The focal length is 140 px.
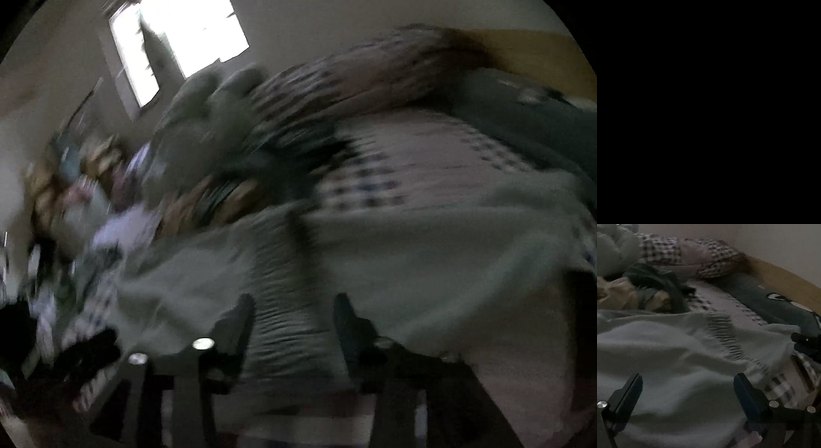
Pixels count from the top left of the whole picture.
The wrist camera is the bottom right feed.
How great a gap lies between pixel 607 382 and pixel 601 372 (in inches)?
0.65

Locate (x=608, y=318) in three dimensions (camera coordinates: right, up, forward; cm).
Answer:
(-18.4, 3.4, 21.5)

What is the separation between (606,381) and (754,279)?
1.176m

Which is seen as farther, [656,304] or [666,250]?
[666,250]

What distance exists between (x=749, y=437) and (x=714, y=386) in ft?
0.394

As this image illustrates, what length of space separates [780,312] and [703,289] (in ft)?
1.534

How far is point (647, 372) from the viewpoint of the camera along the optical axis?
165 millimetres

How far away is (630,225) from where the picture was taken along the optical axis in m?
0.559

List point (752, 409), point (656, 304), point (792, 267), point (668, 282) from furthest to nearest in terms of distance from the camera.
point (792, 267)
point (668, 282)
point (656, 304)
point (752, 409)

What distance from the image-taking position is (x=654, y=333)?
9.05 inches

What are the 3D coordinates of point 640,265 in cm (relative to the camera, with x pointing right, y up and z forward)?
(-21.0, 22.7, 37.4)

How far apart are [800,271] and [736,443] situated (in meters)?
1.174

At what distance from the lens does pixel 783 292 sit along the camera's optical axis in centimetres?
98.4

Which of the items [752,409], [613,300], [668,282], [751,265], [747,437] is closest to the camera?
[752,409]

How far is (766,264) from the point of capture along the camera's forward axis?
108.6 centimetres

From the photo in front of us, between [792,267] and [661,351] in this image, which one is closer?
[661,351]

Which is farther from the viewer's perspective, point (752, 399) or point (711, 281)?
point (711, 281)

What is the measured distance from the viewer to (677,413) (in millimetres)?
142

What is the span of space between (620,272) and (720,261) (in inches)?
30.29

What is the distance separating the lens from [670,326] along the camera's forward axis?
0.906ft

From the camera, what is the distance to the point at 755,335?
1.386 ft

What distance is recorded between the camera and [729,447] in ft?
0.530

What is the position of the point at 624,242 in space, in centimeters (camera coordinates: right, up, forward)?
(-32.7, 39.0, 41.0)
